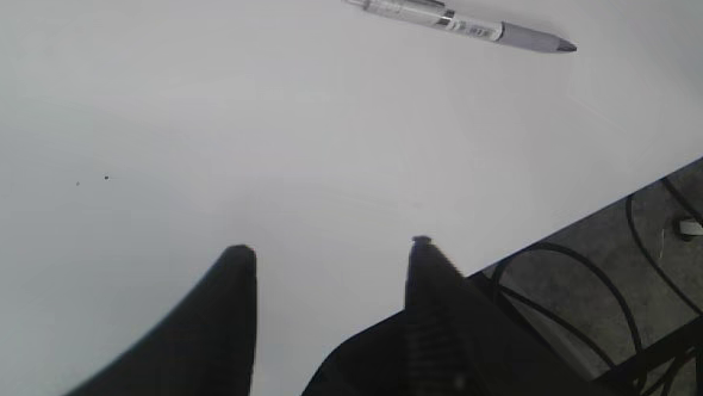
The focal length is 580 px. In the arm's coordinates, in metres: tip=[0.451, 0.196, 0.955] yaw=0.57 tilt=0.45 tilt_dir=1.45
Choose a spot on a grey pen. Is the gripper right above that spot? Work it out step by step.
Grey pen: at (389, 2)
Going straight down, the gripper lands at: (220, 183)
Gap right in the picture ≈ 0.090 m
Gap up in the picture ≈ 0.097 m
Picture right, in the arm's axes = (cos(yaw), sin(yaw)) = (cos(0.57), sin(0.57)) = (0.842, 0.540)
Picture up, in the arm's axes = (-sin(yaw), cos(yaw)) = (-0.540, 0.842)
Move = gap right × picture right + gap up × picture up = 0.090 × (0.842, 0.540) + 0.097 × (-0.540, 0.842) = (0.023, 0.130) m
New position = tip + move = (0.451, 0.196) + (0.023, 0.130) = (0.474, 0.326) m
Length of the move = √(0.023² + 0.130²) = 0.132 m
Lined up (within 0.02 m)? 0.132 ≥ 0.02, so no
